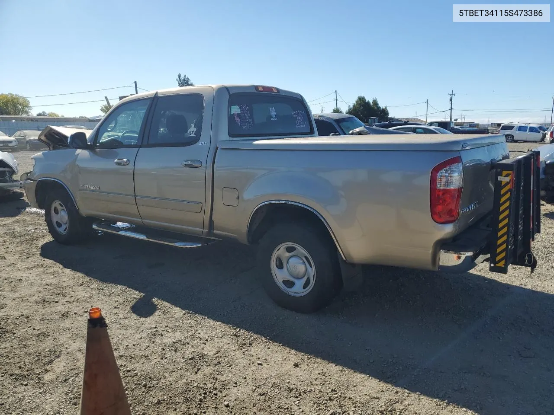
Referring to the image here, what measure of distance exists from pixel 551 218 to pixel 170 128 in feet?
21.1

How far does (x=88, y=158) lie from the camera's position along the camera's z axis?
5320mm

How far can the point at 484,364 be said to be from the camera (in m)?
2.98

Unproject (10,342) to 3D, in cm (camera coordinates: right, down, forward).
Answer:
(-217, 110, 345)

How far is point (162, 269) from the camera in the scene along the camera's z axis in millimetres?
5066

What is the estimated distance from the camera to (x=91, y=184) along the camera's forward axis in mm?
5316

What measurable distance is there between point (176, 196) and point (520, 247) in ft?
10.5

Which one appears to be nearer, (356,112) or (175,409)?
(175,409)

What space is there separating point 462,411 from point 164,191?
3312mm

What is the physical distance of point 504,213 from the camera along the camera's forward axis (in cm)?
308

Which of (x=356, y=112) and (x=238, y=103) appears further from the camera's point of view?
(x=356, y=112)

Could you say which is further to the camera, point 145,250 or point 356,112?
point 356,112

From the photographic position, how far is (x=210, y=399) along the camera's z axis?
2.69 m

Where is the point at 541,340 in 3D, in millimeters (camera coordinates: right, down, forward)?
(2043, 1031, 3275)

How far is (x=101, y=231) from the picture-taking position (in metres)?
6.08

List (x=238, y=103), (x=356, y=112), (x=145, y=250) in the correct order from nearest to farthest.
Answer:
1. (x=238, y=103)
2. (x=145, y=250)
3. (x=356, y=112)

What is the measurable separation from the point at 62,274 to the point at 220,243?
6.65 ft

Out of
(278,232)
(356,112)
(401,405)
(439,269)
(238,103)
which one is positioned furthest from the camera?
(356,112)

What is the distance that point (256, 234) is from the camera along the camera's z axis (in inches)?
159

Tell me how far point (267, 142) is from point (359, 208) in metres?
1.11

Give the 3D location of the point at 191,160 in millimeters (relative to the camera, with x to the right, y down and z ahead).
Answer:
(-842, -469, 4199)

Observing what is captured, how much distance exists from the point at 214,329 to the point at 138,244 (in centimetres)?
308

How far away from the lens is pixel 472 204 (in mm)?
3184
